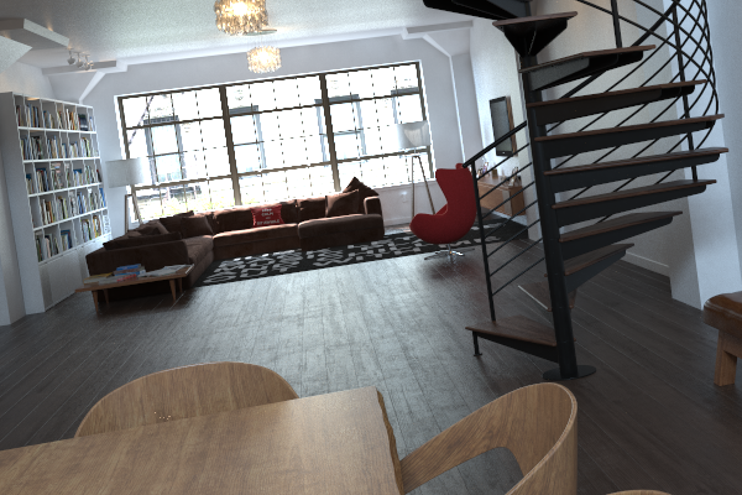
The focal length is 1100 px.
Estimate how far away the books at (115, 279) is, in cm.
1158.7
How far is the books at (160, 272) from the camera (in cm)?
1165.6
